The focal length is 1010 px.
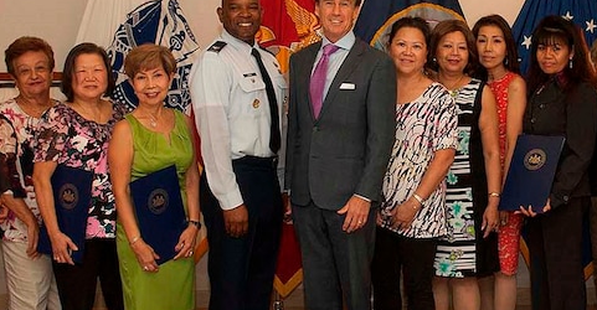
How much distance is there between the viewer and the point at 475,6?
5823 millimetres

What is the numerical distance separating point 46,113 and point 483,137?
1.74 meters

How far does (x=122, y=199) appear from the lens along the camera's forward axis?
3784 mm

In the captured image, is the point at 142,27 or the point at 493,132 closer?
the point at 493,132

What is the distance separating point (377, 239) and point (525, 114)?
832mm

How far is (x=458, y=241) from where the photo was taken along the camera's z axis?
13.7 feet

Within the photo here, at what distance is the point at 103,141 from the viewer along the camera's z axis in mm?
3930

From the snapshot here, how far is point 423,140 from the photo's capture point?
394cm

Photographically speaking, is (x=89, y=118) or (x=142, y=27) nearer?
(x=89, y=118)

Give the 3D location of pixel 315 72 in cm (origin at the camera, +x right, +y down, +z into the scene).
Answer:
(7, -32, 389)

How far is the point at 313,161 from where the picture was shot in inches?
152

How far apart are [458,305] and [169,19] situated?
86.3 inches

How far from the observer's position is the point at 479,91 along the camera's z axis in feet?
13.4

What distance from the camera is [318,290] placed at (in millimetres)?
4015

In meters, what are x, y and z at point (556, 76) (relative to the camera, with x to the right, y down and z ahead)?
(1.10, -0.33, 4.26)

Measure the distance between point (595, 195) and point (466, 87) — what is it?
29.4 inches

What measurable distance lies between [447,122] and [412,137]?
15 cm

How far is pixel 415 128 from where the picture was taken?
3.95 meters

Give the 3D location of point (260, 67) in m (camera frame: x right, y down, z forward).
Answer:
(-0.15, -0.34, 3.97)

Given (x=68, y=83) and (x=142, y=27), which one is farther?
(x=142, y=27)

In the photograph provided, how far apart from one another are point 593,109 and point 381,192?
973 mm
